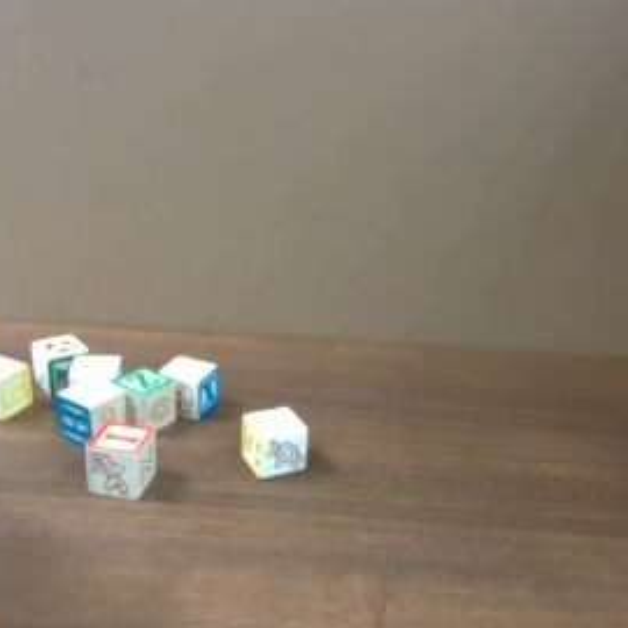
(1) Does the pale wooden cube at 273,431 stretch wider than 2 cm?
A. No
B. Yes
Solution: B.
